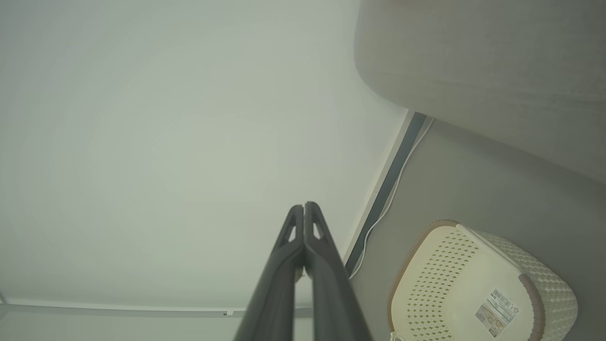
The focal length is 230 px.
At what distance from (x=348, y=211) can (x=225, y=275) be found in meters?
0.54

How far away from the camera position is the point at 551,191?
389mm

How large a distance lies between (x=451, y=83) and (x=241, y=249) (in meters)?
0.81

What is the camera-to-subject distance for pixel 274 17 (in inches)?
20.64

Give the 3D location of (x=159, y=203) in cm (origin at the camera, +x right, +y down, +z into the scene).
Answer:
(-43.4, 4.7, 69.6)

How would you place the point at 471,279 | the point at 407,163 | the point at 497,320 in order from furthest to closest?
the point at 407,163 > the point at 471,279 > the point at 497,320

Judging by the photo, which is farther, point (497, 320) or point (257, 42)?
point (257, 42)

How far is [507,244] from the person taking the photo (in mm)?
396

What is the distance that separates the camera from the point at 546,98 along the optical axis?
13.6 cm

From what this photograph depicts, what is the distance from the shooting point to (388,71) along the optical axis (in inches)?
12.56

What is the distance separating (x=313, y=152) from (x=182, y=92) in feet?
1.25

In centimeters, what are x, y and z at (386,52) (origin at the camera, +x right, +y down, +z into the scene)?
(11.3, -18.4, 31.1)

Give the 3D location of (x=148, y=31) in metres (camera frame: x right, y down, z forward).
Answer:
(-0.335, -0.340, 0.488)

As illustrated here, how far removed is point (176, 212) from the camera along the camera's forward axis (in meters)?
0.72

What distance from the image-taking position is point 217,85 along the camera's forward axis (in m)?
0.57

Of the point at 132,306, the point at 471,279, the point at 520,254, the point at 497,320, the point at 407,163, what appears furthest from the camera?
the point at 132,306

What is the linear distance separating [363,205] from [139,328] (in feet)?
3.13

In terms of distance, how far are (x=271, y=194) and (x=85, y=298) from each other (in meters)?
0.80

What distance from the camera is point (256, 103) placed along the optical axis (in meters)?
0.61

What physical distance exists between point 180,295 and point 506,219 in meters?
1.06

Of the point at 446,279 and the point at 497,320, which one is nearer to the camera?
the point at 497,320

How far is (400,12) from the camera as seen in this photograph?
0.871 feet

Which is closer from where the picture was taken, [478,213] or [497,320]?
[497,320]
